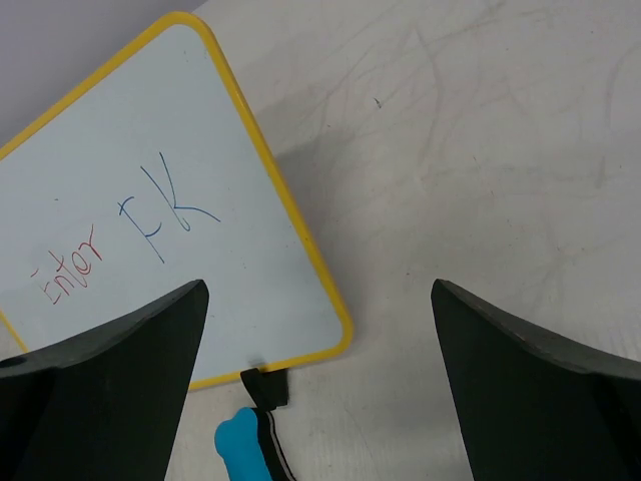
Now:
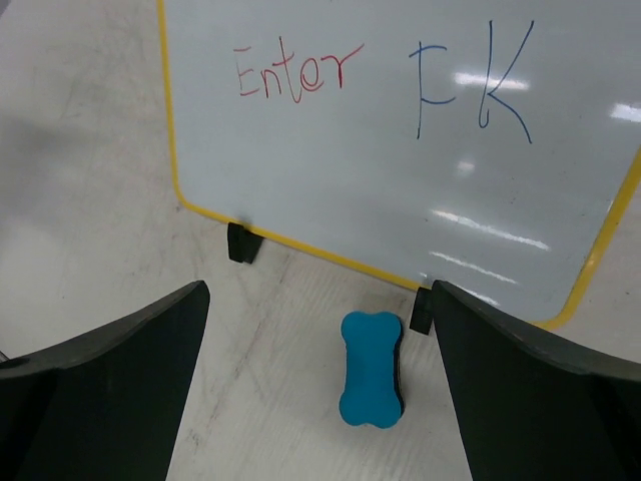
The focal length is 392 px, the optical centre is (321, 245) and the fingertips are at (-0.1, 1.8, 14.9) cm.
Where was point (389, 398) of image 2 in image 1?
out of view
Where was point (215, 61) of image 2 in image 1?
[25, 291]
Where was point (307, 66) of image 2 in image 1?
[75, 258]
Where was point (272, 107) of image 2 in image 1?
[76, 299]
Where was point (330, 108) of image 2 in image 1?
[106, 277]
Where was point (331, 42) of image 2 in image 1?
[75, 234]
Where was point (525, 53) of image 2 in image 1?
[172, 172]
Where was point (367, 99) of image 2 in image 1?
[119, 257]
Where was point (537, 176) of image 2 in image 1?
[243, 239]
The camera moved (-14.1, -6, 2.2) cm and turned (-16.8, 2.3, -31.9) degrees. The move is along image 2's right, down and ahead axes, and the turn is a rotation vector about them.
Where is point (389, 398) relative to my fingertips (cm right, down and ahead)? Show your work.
Match in image 1: out of view, so can't triangulate
Depth by eye ~ 24.4 cm
Right of the camera = (x - centre x) * depth / focal length = (389 - 321) * 24.4 / 392 = 4.2 cm
Down from the camera = (y - centre y) * depth / focal length = (398 - 245) * 24.4 / 392 = 9.5 cm
From the fingertips = (right, down, depth) - fingertips = (4.2, 9.5, 24.4) - (-0.1, 1.8, 14.9) = (4.3, 7.7, 9.5) cm
Is that point where the fingertips would close? no
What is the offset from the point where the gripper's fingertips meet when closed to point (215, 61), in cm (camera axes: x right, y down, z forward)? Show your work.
Match in image 1: (25, 291)
Lens distortion: small
Without the rotation = (25, 291) rotated by (16.8, -2.3, 31.9) degrees = (33, -7)
Disparity in x = 33 - 215 = -182 px
Pixels from centre = 33 - 321 = -288 px
Depth = (focal length * move right - pixels from centre * move ahead) / disparity = (392 * (-14.1) - (-288) * 2.2) / (-182) = (-5527.2 - (-633.6)) / (-182) = -4893.6 / (-182) = 26.9 cm
Right of the camera ~ -7.3 cm
Down from the camera ~ -12.8 cm
From the fingertips = (right, down, depth) - fingertips = (-7.3, -12.8, 26.9) - (-0.1, 1.8, 14.9) = (-7.2, -14.6, 12.0) cm
Is that point where the fingertips would close? no
